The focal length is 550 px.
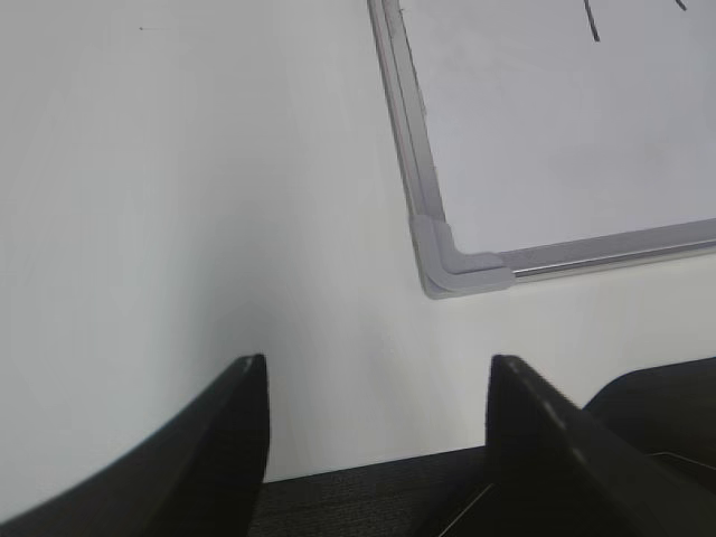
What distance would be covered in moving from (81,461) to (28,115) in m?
0.223

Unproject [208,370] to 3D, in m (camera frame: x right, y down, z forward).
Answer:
(-0.084, 0.068, 0.312)

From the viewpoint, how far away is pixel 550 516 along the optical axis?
9.3 cm

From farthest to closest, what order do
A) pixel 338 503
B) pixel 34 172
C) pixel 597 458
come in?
pixel 34 172
pixel 338 503
pixel 597 458

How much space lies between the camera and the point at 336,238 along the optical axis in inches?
13.10

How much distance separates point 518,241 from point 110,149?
0.262 meters

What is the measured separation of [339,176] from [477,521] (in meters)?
0.209

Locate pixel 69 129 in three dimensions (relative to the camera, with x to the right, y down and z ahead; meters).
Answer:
(-0.187, -0.079, 0.361)

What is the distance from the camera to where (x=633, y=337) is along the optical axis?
309mm

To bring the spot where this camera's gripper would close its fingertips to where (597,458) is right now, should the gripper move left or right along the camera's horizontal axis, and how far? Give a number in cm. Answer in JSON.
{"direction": "right", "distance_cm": 3.1}

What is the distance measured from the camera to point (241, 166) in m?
0.349

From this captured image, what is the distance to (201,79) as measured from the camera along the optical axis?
36.9cm

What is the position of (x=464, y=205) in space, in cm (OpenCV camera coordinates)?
(6.3, -2.7, 32.7)

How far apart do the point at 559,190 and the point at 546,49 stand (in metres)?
0.098

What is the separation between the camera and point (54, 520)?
64 mm

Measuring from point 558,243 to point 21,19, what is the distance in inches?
15.43

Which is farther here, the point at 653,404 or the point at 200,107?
the point at 200,107

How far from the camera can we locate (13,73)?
0.376 meters

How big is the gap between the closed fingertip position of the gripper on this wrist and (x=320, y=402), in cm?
19.2

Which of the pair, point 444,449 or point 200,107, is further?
point 200,107

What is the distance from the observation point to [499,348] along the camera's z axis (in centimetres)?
31.0

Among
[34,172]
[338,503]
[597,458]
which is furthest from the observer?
[34,172]

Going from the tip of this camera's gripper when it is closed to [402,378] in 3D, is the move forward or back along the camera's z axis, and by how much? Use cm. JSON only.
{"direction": "forward", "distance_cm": 18.7}

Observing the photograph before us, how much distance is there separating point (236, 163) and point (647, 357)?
0.873 ft

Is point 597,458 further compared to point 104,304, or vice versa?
point 104,304

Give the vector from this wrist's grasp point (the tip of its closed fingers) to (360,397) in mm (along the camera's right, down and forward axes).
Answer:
(-1, 46, 185)

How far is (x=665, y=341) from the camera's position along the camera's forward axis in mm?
308
